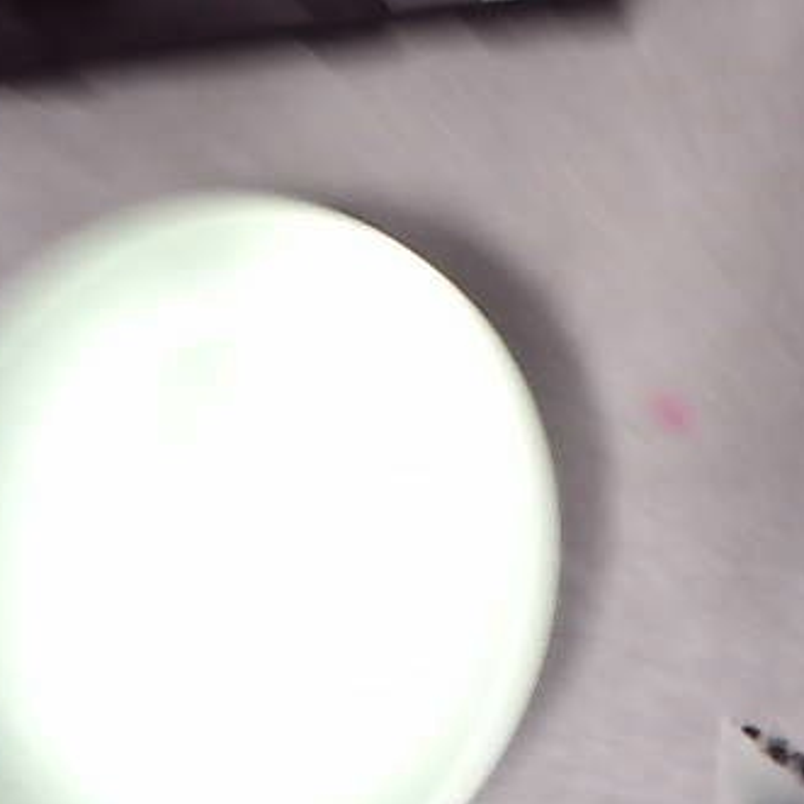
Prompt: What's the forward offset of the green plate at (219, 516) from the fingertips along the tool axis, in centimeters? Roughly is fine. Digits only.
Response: 19

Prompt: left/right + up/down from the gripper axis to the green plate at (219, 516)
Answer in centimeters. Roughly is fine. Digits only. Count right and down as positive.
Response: (-4, 4)

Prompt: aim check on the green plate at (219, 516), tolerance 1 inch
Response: no

